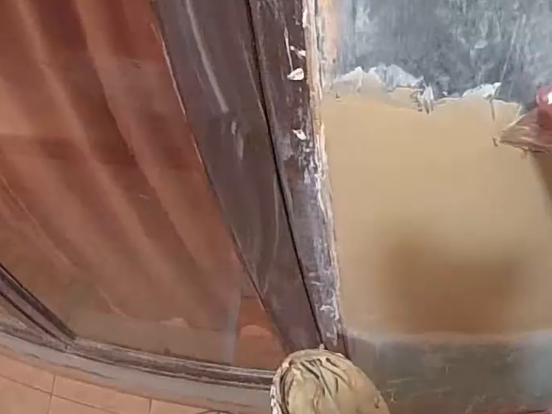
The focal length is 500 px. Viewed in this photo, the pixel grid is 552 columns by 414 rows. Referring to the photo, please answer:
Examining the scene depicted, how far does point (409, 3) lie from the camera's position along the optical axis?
27.3 centimetres

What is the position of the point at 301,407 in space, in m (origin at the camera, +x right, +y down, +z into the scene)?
(0.012, 0.178, 0.417)

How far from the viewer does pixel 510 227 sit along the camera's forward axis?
1.475ft

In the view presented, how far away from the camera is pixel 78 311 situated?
1693 mm

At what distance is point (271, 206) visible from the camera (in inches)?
19.54

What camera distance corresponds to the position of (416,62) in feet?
1.021

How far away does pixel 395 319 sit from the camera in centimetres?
70.4

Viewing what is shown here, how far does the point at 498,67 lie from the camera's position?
0.299 meters

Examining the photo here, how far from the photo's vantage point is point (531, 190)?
0.398 metres

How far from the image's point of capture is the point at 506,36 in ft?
0.908
